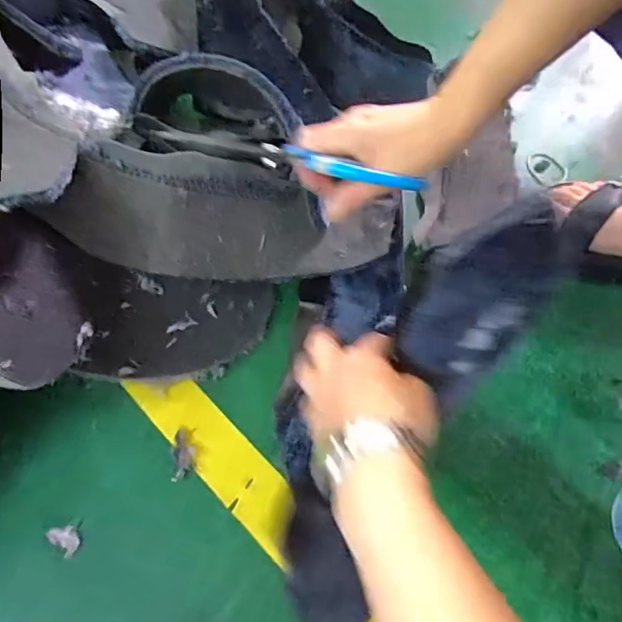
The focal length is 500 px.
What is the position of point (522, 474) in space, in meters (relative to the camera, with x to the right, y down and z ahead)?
(0.181, 0.140, 0.428)

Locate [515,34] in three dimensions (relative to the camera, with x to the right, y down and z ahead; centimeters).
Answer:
(11.8, -16.0, 28.9)

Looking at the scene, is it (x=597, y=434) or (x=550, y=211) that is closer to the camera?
(x=597, y=434)

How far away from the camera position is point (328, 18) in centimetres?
54.7

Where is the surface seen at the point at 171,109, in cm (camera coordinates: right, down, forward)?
(-16.3, -23.4, 58.4)

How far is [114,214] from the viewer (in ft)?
1.370

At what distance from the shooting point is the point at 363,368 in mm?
296

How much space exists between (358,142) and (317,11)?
287mm

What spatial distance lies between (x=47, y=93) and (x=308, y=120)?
0.270 meters

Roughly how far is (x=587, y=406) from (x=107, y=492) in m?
0.433

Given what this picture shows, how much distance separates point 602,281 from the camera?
48.2cm

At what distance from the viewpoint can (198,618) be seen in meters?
0.387

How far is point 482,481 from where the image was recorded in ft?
1.393

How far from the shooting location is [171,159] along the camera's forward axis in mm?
407

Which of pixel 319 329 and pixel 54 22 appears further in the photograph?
pixel 54 22

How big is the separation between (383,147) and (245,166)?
135mm

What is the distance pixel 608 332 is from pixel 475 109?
279 millimetres

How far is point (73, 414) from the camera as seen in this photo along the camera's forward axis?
43.3 cm

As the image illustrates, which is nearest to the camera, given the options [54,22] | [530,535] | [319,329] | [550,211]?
[319,329]

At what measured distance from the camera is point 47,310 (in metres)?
0.392

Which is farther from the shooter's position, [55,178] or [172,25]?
[172,25]

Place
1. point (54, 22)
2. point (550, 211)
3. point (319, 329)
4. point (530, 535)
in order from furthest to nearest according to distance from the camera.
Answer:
point (54, 22) → point (550, 211) → point (530, 535) → point (319, 329)

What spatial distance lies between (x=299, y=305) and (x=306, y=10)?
34.4 cm
